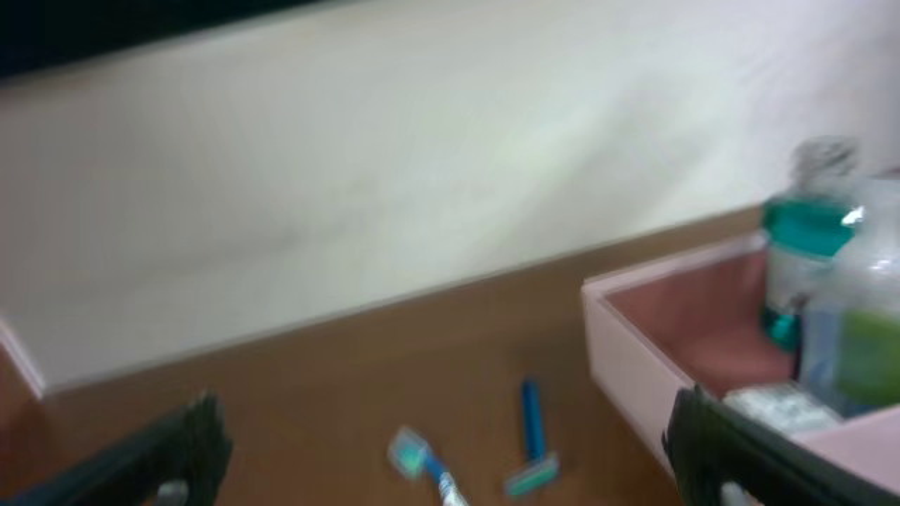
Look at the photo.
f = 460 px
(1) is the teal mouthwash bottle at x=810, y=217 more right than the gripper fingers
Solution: yes
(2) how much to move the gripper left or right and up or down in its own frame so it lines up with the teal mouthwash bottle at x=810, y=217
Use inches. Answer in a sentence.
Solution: The sideways and vertical offset from the gripper's axis to the teal mouthwash bottle at x=810, y=217 is 10.2 inches to the right and 1.9 inches down.
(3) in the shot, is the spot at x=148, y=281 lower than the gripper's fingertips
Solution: No.
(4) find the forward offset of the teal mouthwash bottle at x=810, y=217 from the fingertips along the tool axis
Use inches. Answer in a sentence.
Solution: To be level with the teal mouthwash bottle at x=810, y=217, the gripper must still advance 9.2 inches.
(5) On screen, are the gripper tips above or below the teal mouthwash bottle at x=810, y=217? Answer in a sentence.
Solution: In the photo, the gripper tips are below the teal mouthwash bottle at x=810, y=217.
